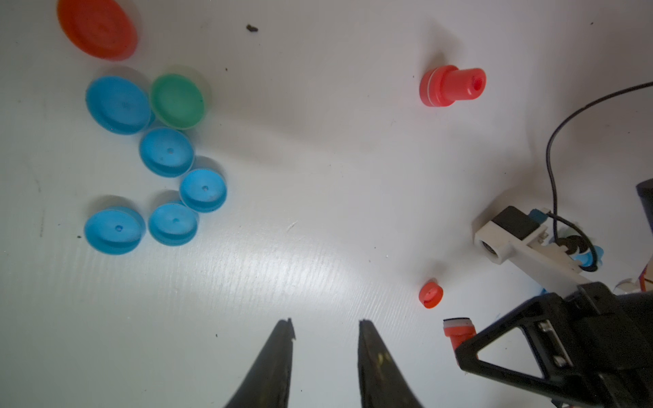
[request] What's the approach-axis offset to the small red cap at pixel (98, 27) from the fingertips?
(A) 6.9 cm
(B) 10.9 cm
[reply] (A) 6.9 cm
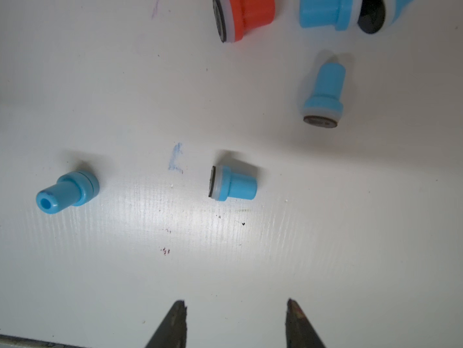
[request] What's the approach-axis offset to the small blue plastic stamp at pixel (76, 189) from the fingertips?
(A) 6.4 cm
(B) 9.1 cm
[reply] (B) 9.1 cm
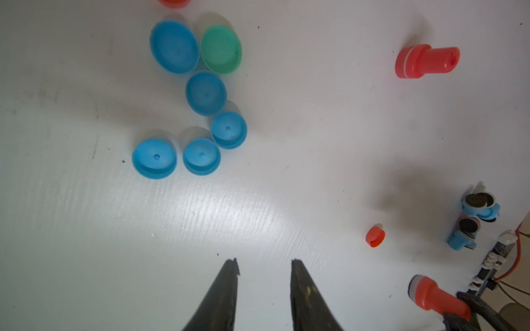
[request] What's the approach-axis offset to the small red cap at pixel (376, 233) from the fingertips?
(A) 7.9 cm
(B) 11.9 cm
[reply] (B) 11.9 cm
